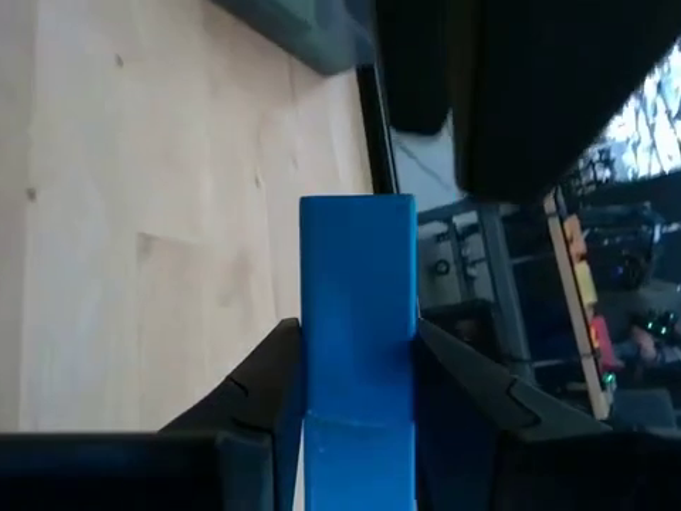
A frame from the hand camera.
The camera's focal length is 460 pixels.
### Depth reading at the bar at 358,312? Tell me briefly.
Depth: 0.10 metres.

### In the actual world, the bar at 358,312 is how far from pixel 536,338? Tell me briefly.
It comes to 2.47 metres.

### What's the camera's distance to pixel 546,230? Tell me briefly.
That's 2.50 metres.

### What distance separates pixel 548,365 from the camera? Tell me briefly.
I'd estimate 2.26 metres.

